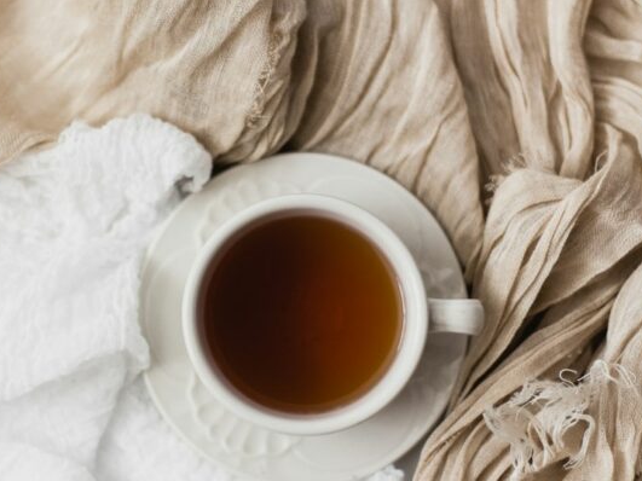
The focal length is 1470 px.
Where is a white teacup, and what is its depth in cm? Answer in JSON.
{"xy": [411, 325], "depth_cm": 55.9}
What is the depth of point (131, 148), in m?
0.585
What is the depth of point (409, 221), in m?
0.597
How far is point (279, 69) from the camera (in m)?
0.581
